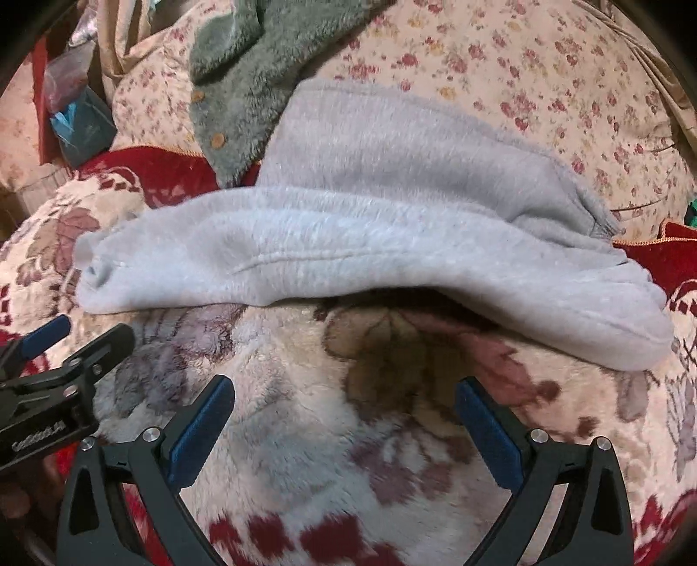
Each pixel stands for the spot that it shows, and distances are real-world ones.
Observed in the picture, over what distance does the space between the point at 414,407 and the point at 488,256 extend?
121mm

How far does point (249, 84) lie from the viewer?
0.921ft

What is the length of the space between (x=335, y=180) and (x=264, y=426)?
24.5 cm

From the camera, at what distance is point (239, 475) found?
0.115 meters

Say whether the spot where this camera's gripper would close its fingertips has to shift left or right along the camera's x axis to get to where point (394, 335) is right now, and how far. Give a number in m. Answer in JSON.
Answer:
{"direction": "right", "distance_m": 0.031}

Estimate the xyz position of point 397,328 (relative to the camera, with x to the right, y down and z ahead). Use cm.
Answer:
(3.6, 1.9, 17.9)

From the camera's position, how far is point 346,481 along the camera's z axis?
0.114 m

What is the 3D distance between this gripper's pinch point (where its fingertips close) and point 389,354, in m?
0.044

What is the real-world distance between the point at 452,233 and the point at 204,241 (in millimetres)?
211

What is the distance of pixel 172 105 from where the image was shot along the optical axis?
35.0 cm

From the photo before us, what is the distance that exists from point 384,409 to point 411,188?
0.746 feet

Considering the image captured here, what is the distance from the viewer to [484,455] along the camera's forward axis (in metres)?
0.076

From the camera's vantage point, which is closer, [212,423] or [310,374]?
[212,423]

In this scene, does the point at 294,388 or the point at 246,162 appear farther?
the point at 246,162

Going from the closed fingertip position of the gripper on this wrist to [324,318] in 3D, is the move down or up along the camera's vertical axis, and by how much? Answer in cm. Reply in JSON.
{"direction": "up", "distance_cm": 2.4}

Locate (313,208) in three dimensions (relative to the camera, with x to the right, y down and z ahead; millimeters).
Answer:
(-26, -75, 212)

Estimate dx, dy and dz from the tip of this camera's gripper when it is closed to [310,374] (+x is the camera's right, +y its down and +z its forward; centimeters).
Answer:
(-2.2, 0.9, 2.6)

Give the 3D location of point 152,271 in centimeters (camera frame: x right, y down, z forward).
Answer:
(-19.9, -2.9, 22.4)

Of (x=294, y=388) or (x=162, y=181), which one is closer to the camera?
(x=294, y=388)

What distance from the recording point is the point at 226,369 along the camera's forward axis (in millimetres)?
157

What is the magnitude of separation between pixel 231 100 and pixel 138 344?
37.8 centimetres

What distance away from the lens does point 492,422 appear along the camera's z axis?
0.245 feet

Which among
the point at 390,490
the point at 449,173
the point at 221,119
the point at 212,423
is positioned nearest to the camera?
the point at 212,423

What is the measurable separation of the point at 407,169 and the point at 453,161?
0.053 metres

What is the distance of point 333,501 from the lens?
4.22 inches

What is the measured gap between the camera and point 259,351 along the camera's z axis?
0.167m

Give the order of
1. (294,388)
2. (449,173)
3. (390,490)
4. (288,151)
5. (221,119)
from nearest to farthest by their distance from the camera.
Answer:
(390,490), (294,388), (449,173), (288,151), (221,119)
